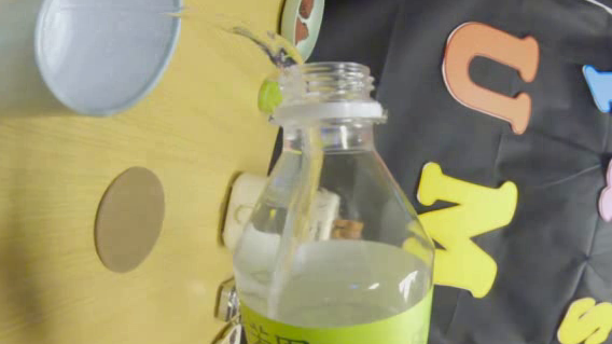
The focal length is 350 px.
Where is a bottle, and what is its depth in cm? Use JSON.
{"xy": [333, 250], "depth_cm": 9.3}
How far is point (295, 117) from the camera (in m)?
0.098
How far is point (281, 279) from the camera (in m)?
0.092
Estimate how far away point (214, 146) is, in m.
0.525
